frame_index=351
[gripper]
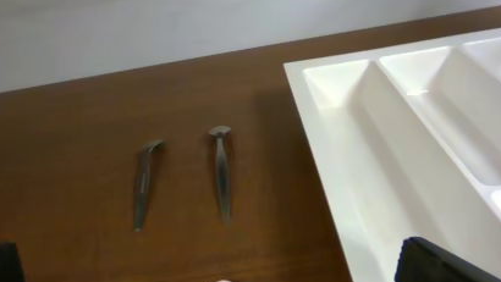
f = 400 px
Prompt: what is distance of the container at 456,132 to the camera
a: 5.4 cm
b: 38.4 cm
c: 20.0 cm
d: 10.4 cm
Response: b: 38.4 cm

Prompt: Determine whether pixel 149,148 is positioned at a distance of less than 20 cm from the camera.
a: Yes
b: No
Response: b: No

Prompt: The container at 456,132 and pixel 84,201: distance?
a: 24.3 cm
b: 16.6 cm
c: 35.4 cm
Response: c: 35.4 cm

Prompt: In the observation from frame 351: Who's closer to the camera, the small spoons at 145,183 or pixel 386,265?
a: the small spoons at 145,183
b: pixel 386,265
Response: b: pixel 386,265

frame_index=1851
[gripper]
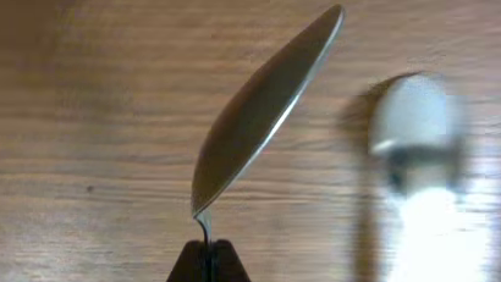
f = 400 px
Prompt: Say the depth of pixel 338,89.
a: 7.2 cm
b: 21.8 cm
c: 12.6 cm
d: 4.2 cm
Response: c: 12.6 cm

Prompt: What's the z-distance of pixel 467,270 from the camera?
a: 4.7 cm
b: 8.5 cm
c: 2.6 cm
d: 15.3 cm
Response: d: 15.3 cm

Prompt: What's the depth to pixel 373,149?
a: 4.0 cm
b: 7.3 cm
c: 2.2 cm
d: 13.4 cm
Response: d: 13.4 cm

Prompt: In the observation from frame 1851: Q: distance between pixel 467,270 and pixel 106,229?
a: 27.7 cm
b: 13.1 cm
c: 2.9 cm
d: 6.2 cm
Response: b: 13.1 cm

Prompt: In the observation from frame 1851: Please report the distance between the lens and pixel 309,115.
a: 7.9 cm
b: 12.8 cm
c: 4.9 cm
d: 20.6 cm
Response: b: 12.8 cm

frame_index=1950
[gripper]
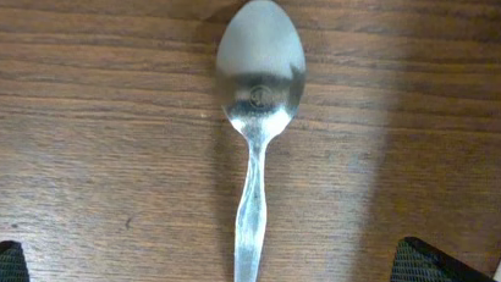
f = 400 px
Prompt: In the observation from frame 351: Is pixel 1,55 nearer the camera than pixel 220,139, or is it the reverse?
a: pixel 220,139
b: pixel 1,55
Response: a: pixel 220,139

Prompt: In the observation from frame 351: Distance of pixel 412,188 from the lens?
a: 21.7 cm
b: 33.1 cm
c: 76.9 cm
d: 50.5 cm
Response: b: 33.1 cm

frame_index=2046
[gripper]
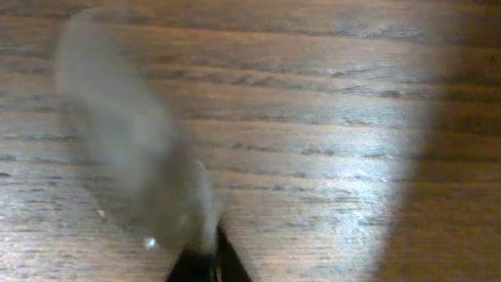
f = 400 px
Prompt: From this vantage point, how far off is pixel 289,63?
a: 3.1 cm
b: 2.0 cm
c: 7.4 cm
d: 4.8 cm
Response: c: 7.4 cm

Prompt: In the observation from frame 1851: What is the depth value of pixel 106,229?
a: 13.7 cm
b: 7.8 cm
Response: a: 13.7 cm

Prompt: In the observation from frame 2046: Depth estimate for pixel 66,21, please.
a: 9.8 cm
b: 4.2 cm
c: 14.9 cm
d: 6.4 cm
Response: d: 6.4 cm

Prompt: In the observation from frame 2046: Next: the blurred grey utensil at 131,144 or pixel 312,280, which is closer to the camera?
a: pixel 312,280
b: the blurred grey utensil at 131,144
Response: b: the blurred grey utensil at 131,144

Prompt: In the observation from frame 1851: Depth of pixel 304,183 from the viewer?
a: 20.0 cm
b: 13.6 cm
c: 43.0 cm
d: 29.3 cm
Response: b: 13.6 cm

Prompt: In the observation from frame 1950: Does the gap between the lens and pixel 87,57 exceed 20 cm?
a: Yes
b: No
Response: b: No

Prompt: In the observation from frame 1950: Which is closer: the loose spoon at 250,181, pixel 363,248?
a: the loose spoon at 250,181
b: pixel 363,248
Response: a: the loose spoon at 250,181

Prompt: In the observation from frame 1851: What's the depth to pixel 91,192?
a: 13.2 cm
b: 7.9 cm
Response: a: 13.2 cm

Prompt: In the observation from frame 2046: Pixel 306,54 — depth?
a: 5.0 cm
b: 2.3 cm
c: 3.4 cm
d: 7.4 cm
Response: d: 7.4 cm

